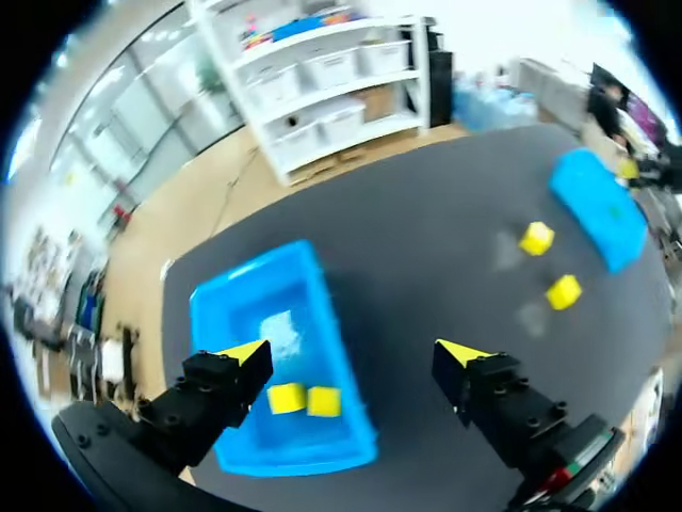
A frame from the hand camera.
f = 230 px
Looking at the bin at (271, 310) and the spot at pixel (453, 126), what sits nearer the lens is the bin at (271, 310).
The estimated depth of the spot at pixel (261, 260) from the camera is 24 centimetres.
Straight-line distance, the bin at (271, 310) to the spot at pixel (261, 260): 8 centimetres.
Ranking the spot at pixel (310, 139) and the spot at pixel (432, 161) by depth, the farther comes out as the spot at pixel (310, 139).
Comparing the spot at pixel (412, 84) with the spot at pixel (299, 286), the object at greater depth is the spot at pixel (412, 84).
The spot at pixel (379, 133) sits 136 centimetres from the camera.
